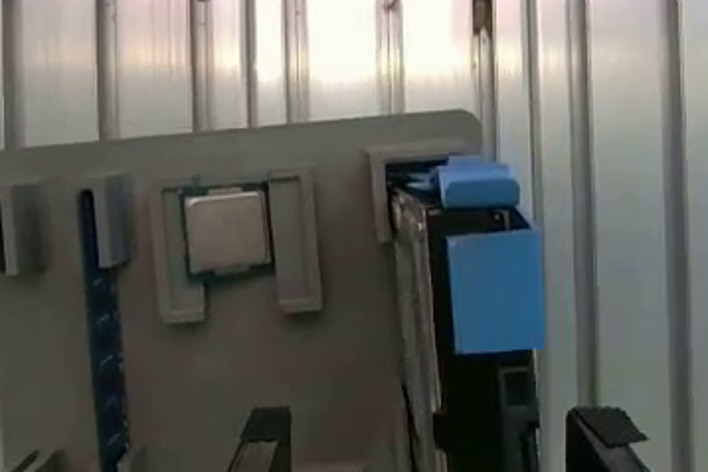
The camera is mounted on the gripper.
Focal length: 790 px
Operator: Please say whether the disk appears left or right of the grey holder tray near (329,386) in the photo.
Robot: right
Operator: Using the wrist camera's axes, express the position of the grey holder tray near (329,386) relative to the processor chip near (228,234) as left/right, up/down and forward/back distances. Give it in inches.
Robot: right by 1.6, down by 2.5, forward by 0.3
Operator: Is the processor chip too wide for a 2 in grip? Reply YES or NO.
Robot: NO
